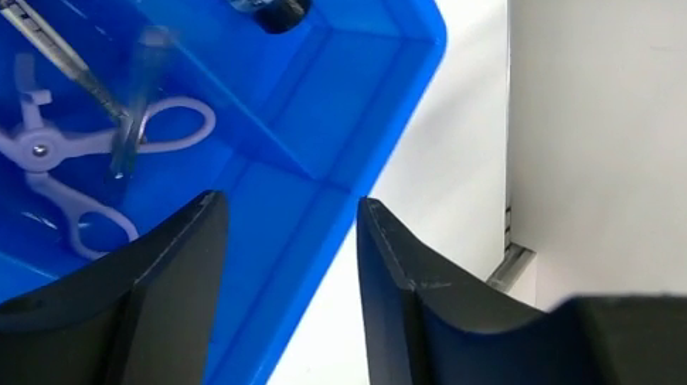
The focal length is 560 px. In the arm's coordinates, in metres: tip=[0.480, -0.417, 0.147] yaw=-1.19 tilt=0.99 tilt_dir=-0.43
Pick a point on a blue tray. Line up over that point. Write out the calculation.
Blue tray: at (315, 102)
Going straight down, the gripper lands at: (111, 142)
Error right in the picture: about 0.103 m
Error up in the picture: about 0.003 m
Picture right, in the arm's axes = (cos(yaw), sin(yaw)) = (cos(-1.19), sin(-1.19)) = (0.372, -0.928)
Picture up, in the arm's axes = (-sin(yaw), cos(yaw)) = (0.928, 0.372)
Move = error right * picture right + error up * picture up = 0.103 * (0.372, -0.928) + 0.003 * (0.928, 0.372) = (0.041, -0.094) m
New position = tip + move = (0.480, -0.417) + (0.041, -0.094) = (0.521, -0.511) m
Distance to move = sqrt(0.041^2 + (-0.094)^2) = 0.103 m
Lined up to begin with (within 0.02 m)? 0.103 >= 0.02, so no
